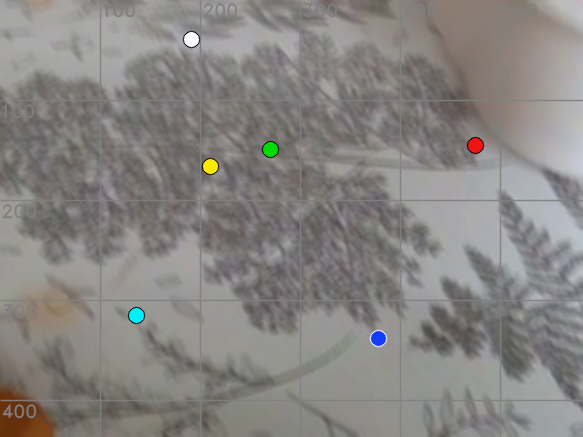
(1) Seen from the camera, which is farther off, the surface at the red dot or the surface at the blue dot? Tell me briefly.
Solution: The farther one is the surface at the red dot.
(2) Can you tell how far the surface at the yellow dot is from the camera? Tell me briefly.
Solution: The depth is 236 mm.
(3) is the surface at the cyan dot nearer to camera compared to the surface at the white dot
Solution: Yes.
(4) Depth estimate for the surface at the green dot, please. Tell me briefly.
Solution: The depth is 240 mm.
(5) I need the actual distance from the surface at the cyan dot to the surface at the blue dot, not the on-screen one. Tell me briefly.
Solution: Just about 60 mm.
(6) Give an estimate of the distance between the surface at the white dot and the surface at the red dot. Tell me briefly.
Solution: Best guess: 97 mm.
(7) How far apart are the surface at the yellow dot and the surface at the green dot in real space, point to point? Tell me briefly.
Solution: The distance is about 18 mm.
